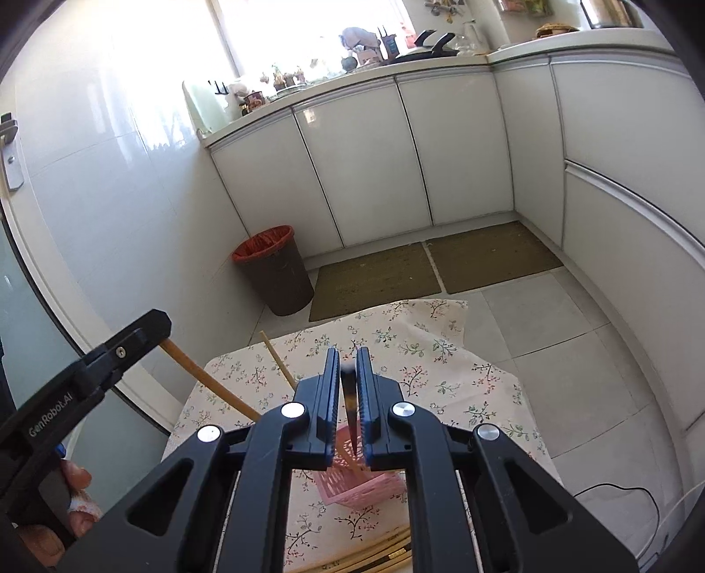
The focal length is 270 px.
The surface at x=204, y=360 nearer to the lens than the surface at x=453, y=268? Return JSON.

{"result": true}

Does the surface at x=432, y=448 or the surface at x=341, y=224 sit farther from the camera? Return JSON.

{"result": "surface at x=341, y=224"}

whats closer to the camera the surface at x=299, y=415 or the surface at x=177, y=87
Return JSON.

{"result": "surface at x=299, y=415"}

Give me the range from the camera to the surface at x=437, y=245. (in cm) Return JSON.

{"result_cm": 110.8}

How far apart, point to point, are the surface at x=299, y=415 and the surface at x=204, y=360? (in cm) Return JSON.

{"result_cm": 80.7}

